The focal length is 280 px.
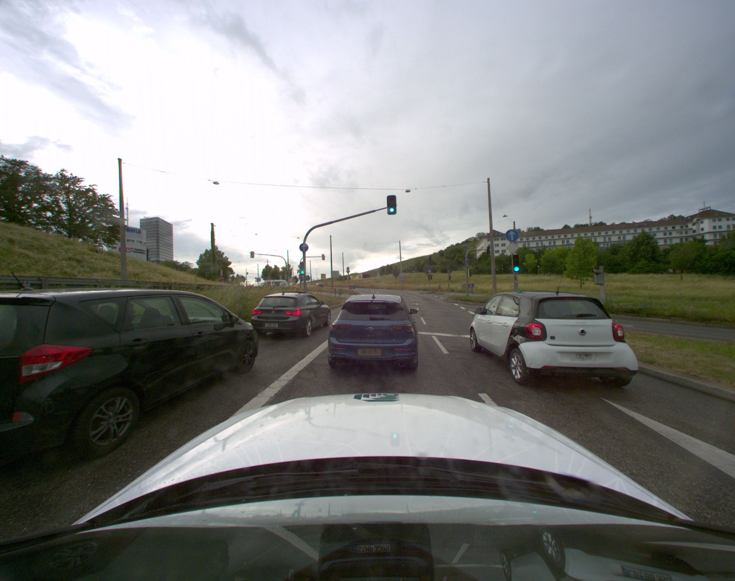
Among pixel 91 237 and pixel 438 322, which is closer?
pixel 438 322

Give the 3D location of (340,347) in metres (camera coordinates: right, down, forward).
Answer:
(-0.57, 1.02, 4.85)

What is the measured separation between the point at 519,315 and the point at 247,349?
4.96m

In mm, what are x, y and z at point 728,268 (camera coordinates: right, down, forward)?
(67187, -3825, 52008)

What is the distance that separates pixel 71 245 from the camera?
1158 inches

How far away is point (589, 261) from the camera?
36552 mm

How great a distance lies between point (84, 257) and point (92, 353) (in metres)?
34.6

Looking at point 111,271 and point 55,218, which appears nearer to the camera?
point 111,271

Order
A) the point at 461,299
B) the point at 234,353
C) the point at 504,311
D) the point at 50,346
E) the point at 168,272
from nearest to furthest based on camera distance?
the point at 50,346
the point at 234,353
the point at 504,311
the point at 461,299
the point at 168,272

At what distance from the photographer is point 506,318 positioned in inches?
201

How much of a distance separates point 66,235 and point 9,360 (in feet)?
162

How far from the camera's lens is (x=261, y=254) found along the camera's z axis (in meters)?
41.3

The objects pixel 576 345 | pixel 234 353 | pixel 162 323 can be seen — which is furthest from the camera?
pixel 234 353

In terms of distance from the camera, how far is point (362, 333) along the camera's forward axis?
489 centimetres

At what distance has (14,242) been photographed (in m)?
22.9

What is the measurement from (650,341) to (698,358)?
244cm

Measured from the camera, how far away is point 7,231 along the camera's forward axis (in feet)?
80.3

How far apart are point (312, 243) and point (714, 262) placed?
7794 centimetres

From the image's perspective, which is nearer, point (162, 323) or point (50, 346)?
point (50, 346)

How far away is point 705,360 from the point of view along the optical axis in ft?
17.7

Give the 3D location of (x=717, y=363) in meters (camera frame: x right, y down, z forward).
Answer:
(6.75, 1.43, 5.38)

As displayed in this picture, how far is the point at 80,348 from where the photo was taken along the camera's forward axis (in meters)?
2.45

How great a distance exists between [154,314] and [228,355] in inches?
53.5
